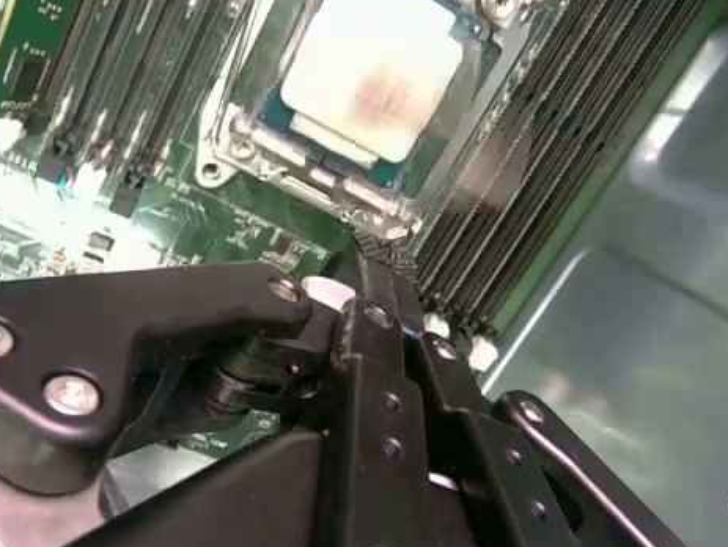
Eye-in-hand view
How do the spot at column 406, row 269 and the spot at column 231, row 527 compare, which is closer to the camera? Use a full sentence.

Looking at the spot at column 406, row 269 and the spot at column 231, row 527, the camera sits closer to the spot at column 231, row 527.

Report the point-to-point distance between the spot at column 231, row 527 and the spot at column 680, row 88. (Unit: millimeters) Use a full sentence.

The direct distance between the spot at column 231, row 527 and the spot at column 680, row 88 works out to 205 mm.

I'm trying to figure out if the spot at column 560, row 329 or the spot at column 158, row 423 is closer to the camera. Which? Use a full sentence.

Comparing how far the spot at column 560, row 329 and the spot at column 158, row 423 are from the camera, the nearer is the spot at column 158, row 423.

